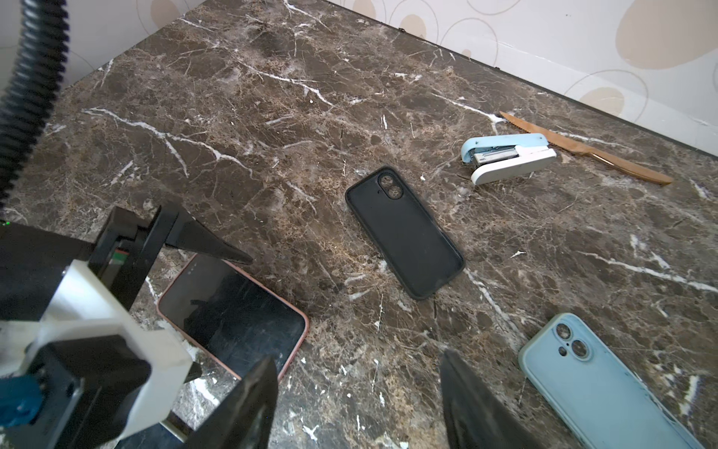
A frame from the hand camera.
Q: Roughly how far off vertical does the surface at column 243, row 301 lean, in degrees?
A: 89
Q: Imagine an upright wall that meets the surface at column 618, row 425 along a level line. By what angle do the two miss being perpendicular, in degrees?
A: 1
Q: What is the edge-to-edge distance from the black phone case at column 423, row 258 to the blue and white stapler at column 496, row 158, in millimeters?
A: 65
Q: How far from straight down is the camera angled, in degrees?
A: 25
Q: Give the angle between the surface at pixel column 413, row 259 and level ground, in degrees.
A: 1
